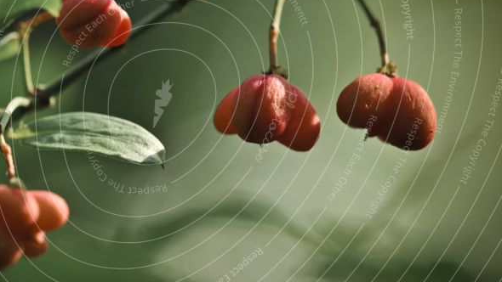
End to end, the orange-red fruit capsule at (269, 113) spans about 12 mm.
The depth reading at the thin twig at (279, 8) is 135 mm.
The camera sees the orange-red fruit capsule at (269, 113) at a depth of 123 mm.
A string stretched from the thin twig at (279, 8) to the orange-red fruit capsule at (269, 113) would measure 19 mm.
